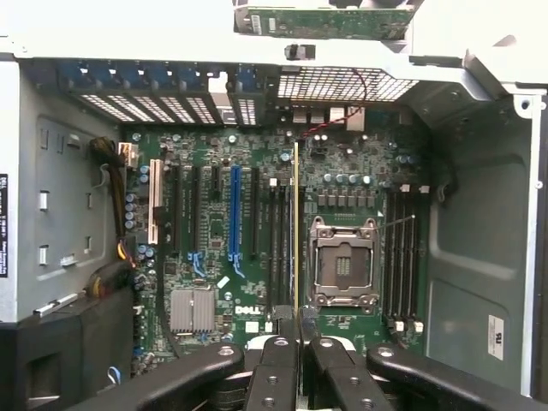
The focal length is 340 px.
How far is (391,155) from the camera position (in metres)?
0.36

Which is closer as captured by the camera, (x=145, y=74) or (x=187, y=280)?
(x=145, y=74)

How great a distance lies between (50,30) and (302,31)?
0.21 m

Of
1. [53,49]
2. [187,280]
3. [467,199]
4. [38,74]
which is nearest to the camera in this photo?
[53,49]

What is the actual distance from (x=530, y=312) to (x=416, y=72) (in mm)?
172

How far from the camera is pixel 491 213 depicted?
269mm

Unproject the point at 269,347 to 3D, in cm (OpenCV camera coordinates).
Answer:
(-0.1, 4.4, 10.8)

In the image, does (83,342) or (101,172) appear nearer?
(83,342)

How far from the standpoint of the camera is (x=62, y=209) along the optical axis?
0.839 feet

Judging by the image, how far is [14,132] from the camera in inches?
8.13

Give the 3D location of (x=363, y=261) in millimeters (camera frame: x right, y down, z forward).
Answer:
(96, 55, 358)

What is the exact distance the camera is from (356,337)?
1.187 ft

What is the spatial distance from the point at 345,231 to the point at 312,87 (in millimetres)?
150

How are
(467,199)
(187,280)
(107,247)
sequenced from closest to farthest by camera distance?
(467,199) → (107,247) → (187,280)

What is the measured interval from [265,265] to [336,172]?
124mm

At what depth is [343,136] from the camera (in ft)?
1.17

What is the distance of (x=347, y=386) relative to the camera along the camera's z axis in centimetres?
8.2

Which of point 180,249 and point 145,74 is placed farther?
point 180,249

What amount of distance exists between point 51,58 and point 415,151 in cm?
32.9

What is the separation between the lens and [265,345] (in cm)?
11.0

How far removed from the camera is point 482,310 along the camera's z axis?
27.3cm

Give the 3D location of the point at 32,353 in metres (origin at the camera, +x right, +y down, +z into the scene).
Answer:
(-0.155, 0.092, 0.214)

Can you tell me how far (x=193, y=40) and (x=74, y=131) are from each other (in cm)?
13.5
